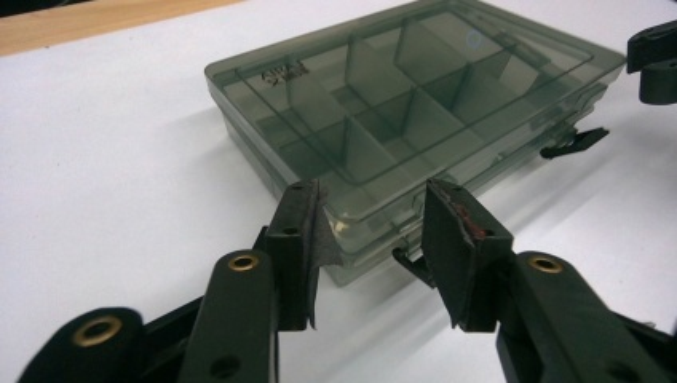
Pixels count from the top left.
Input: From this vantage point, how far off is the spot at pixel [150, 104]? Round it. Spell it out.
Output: nine inches
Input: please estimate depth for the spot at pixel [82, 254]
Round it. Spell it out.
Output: seven inches
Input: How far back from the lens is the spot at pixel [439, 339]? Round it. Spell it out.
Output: six inches
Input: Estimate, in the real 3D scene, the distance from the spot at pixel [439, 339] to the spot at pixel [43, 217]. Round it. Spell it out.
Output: eight inches
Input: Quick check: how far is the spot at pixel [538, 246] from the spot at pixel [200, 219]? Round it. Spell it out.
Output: seven inches
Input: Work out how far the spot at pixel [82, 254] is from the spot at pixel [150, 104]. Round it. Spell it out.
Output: four inches
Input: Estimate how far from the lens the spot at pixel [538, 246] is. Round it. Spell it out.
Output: eight inches
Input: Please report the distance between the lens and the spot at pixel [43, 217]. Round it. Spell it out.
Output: seven inches
